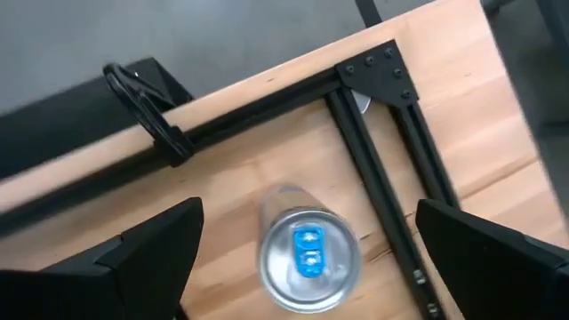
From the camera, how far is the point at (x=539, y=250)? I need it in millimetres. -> Around 67 millimetres
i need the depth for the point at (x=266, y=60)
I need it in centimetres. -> Around 109.4 centimetres
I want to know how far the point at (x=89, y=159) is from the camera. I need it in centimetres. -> Around 24.8 centimetres
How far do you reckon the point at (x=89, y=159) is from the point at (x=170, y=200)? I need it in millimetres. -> Around 77 millimetres
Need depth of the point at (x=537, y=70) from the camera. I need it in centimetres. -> Around 115.5 centimetres
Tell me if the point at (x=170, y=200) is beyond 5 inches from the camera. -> Yes
